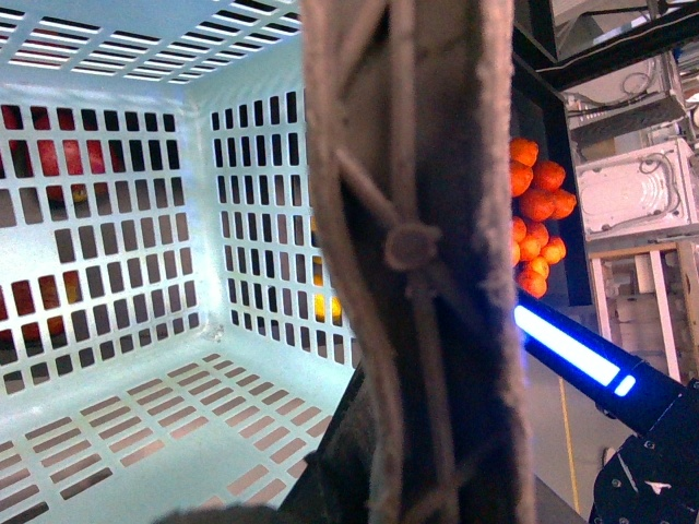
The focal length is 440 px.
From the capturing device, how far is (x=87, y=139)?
0.28m

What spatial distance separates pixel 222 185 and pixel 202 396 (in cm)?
15.7

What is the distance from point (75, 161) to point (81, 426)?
0.17 m

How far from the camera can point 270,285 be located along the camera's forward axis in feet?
1.07

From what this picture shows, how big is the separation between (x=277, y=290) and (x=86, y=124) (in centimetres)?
16.6

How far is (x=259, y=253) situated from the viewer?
1.069ft

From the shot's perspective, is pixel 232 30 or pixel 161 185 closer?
pixel 232 30

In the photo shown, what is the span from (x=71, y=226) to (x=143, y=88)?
0.344 feet

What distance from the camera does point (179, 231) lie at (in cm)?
33.7

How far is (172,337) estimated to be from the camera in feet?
1.12

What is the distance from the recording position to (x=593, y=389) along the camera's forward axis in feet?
1.05

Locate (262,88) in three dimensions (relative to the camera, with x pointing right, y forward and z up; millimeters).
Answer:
(-56, 281, 116)

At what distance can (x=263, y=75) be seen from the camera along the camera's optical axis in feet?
0.91

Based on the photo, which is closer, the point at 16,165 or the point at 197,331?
the point at 16,165

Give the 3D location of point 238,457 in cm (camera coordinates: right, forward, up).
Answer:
(-6.5, 25.4, -11.1)

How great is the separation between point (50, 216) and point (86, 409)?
12.8cm

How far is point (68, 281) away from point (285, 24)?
8.37 inches

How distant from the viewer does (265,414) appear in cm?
28.7

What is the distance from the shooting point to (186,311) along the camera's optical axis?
0.35 meters

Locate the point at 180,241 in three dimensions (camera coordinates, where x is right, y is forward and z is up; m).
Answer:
(-0.131, 0.338, 0.020)
